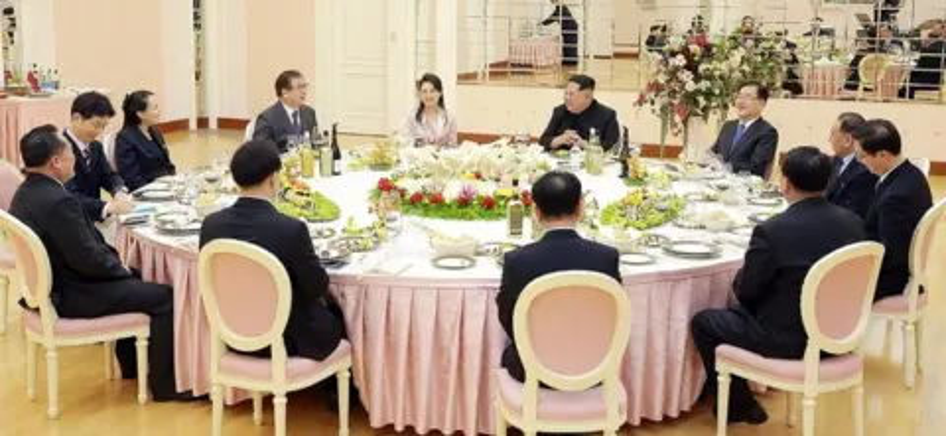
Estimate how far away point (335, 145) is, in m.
6.59
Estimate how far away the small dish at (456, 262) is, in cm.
434.8
